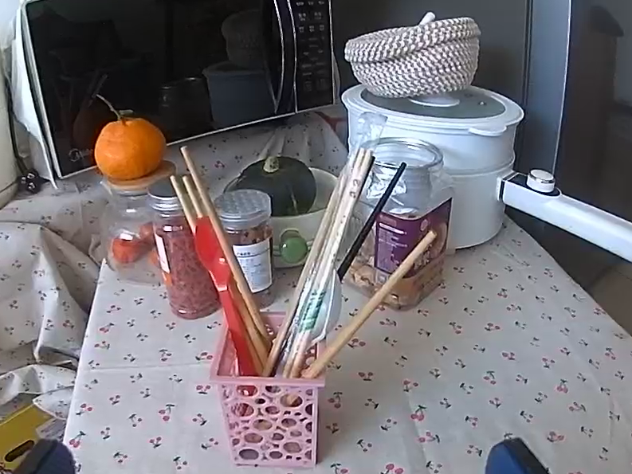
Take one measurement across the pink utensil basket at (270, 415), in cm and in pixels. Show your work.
Actual span: about 6.9 cm
Edges: (219, 395), (319, 404)
Span in pixels = sqrt((319 - 219)^2 + (404 - 395)^2) = 100 px
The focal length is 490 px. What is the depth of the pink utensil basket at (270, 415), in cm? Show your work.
Distance from the camera = focal length * actual span / span in pixels = 490 * 6.9 / 100 = 33.8 cm
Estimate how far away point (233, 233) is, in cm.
47.9
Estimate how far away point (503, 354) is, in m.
0.456
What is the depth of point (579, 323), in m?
0.478
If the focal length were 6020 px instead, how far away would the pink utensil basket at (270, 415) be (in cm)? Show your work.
Distance from the camera = focal length * actual span / span in pixels = 6020 * 6.9 / 100 = 415.4 cm
